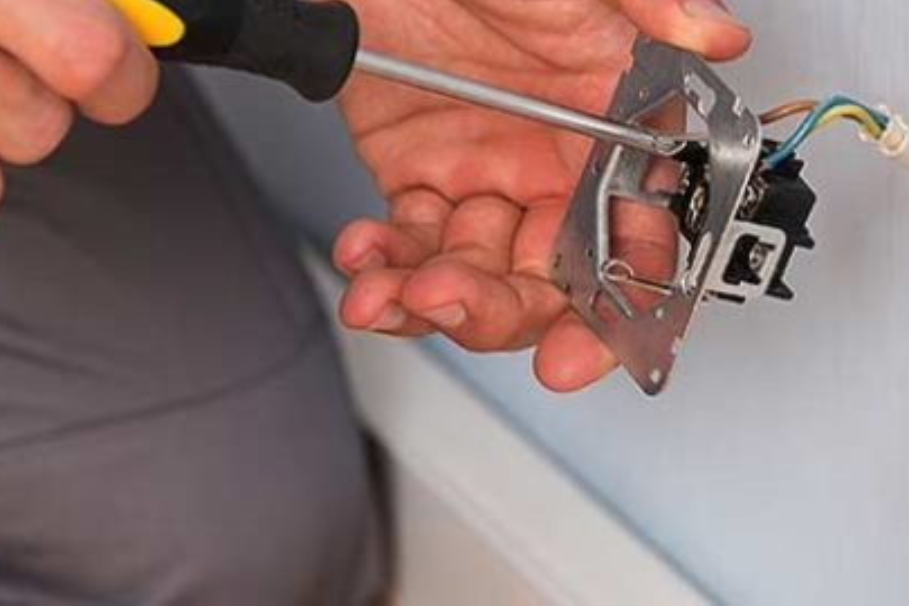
Tell me how wide the metal screwdriver shaft is. (Unit: centimetres)
Answer:
0.5 cm.
